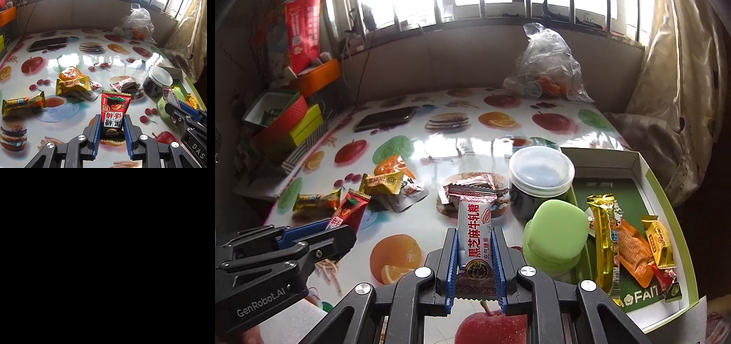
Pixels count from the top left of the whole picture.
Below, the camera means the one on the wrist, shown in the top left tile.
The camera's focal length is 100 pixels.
[request] What is the range offset of the phone at column 49, row 43 behind the yellow bar at column 23, row 103?
[reply] around 185 mm
[request] How far off is the fruit-print table at column 71, row 62 from whoever took this picture?
[reply] around 307 mm
[request] Please report the distance between the lens and the red-white packet at column 125, row 85.
[reply] around 254 mm
[request] How far away does the plastic bag at column 137, row 23 sit from the point where this was shot?
[reply] around 444 mm
[request] Which of the two, the red plum-candy packet at column 114, row 108 or the spot at pixel column 73, row 99, is further from the camera?
[reply] the spot at pixel column 73, row 99
